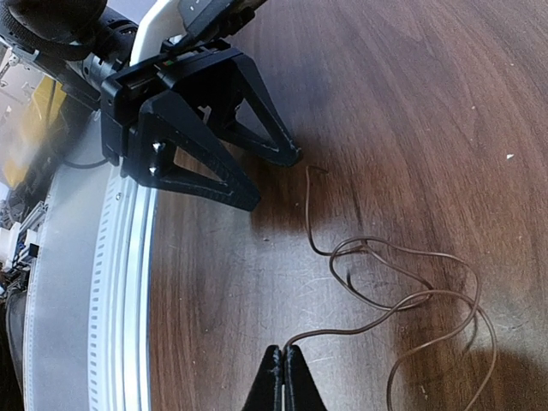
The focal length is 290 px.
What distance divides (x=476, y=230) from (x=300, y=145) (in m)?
0.128

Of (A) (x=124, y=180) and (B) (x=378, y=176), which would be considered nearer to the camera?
(B) (x=378, y=176)

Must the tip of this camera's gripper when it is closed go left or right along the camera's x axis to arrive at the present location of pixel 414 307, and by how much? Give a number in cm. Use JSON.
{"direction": "right", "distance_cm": 6.6}

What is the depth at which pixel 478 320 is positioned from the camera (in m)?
0.107

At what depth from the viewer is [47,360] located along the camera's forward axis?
329 millimetres

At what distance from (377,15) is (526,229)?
207 mm

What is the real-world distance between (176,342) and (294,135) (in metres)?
0.181

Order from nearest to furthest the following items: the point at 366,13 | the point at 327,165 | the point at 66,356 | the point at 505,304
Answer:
1. the point at 505,304
2. the point at 327,165
3. the point at 366,13
4. the point at 66,356

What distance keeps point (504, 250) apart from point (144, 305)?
271mm

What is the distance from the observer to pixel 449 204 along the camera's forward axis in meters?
0.134

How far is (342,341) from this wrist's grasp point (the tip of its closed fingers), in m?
0.060

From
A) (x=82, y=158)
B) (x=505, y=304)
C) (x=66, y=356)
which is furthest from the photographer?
(x=82, y=158)

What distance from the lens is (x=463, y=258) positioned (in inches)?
4.78

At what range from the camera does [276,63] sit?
9.91 inches

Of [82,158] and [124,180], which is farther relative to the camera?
[82,158]

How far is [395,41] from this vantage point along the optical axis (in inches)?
7.43

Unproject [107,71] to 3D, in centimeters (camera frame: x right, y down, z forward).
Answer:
(-10.9, -8.4, 15.0)

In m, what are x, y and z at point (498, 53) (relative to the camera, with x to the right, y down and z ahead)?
(0.150, -0.102, 0.139)

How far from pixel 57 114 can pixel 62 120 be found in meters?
0.017

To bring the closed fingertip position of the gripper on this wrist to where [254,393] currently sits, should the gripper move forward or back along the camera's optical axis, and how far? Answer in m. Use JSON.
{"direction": "back", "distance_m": 0.028}

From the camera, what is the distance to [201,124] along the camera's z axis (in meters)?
0.140

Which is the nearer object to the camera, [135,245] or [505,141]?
[505,141]

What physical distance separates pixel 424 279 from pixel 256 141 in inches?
5.41

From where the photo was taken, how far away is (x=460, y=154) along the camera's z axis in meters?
0.139

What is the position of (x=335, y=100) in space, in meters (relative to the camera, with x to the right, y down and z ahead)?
(0.041, -0.075, 0.199)

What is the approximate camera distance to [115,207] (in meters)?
0.321

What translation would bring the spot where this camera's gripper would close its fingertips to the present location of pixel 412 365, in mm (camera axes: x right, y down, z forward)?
(63, 24, 24)
